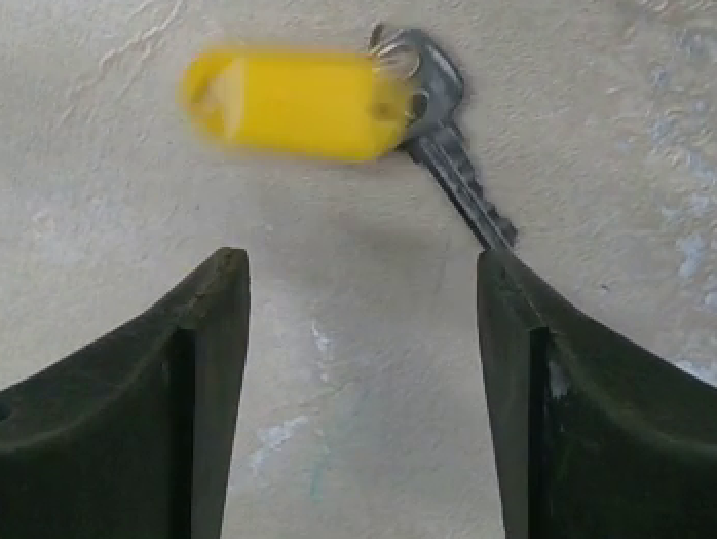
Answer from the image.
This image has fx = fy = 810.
Q1. If this photo were rotated 90 degrees counterclockwise, would the silver key seen at (434, 142) end up below or above the yellow key seen at (317, 105)?
A1. Above

Q2. A gripper sweeps horizontally across the image from the right edge to the left edge. Which does it pass first, the yellow key seen at (317, 105) or the silver key seen at (434, 142)?
A2. The silver key

